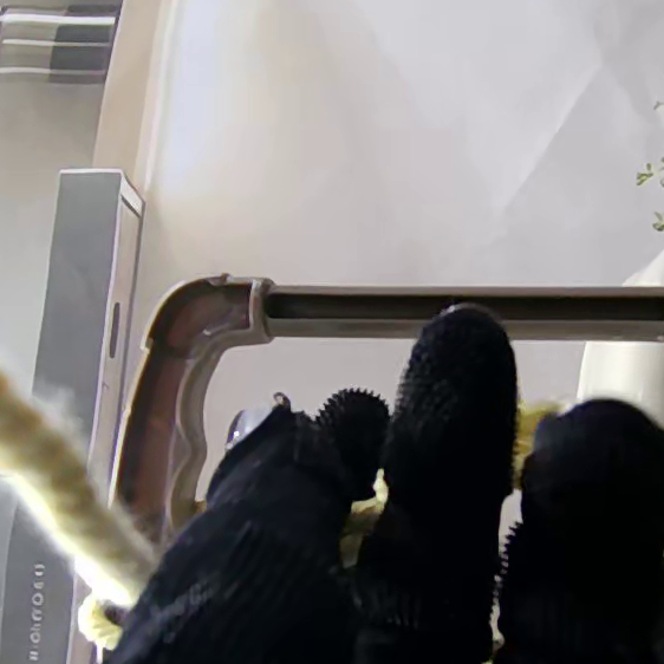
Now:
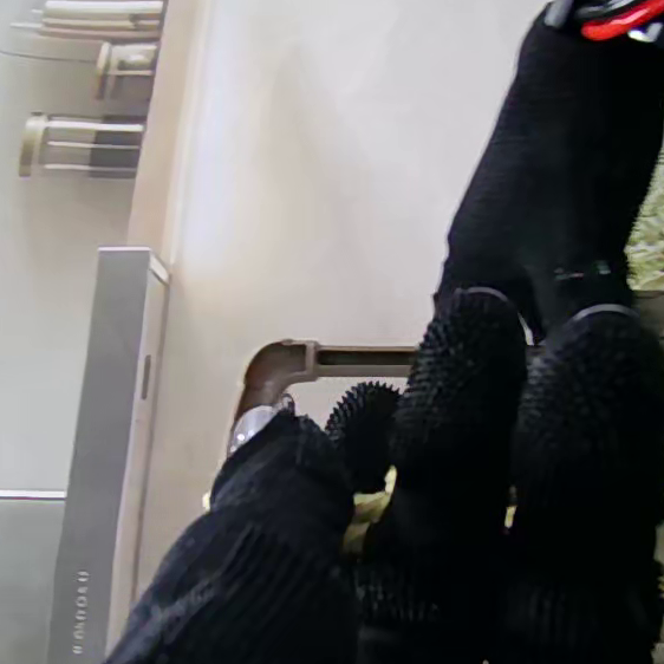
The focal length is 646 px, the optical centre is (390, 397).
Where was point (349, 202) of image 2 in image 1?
[365, 111]
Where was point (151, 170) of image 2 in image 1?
[124, 73]
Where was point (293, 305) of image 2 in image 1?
[284, 236]
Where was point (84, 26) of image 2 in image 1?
out of view
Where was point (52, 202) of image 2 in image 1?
[7, 115]
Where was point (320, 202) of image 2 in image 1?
[330, 111]
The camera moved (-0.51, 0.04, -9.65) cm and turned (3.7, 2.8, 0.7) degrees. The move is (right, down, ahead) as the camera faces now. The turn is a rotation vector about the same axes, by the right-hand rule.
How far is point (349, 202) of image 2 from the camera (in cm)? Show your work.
In image 1: (365, 111)
Lens distortion: small
Corrected for the turn = (365, 111) rotated by (-3.7, -2.8, -0.7) degrees = (331, 159)
Parallax in y = 159 - 202 = -43 px
Pixels from centre = 159 - 397 = -238 px
Depth = (focal length * move down - pixels from centre * move ahead) / parallax = (646 * 0.04 - (-238) * (-9.65)) / (-43) = (25.84 - 2296.7) / (-43) = -2270.86 / (-43) = 52.8 cm
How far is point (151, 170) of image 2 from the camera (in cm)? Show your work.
In image 1: (124, 73)
Lens distortion: small
Corrected for the turn = (124, 73) rotated by (-3.7, -2.8, -0.7) degrees = (91, 121)
Parallax in x = 91 - 151 = -60 px
Pixels from centre = 91 - 390 = -299 px
Depth = (focal length * move right - pixels from centre * move ahead) / parallax = (646 * (-0.51) - (-299) * (-9.65)) / (-60) = (-329.46 - 2885.35) / (-60) = -3214.81 / (-60) = 53.6 cm
